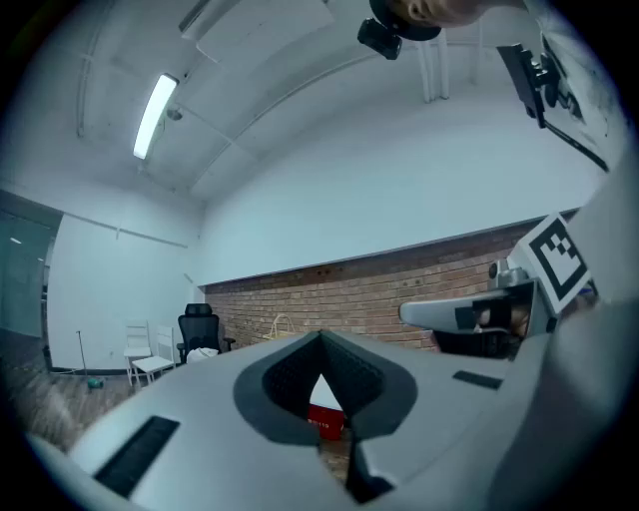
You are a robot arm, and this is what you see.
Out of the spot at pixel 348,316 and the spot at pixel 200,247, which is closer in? Looks like the spot at pixel 348,316.
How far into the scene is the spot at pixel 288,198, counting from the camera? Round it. Somewhere near 5 feet.
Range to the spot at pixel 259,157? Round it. Maybe 6 feet.
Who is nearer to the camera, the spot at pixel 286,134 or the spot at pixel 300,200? That would be the spot at pixel 300,200.
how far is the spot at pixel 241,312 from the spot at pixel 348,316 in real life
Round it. About 4 feet apart.
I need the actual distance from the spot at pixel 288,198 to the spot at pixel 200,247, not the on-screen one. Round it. About 7 feet apart.
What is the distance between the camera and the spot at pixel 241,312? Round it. About 5 feet from the camera.
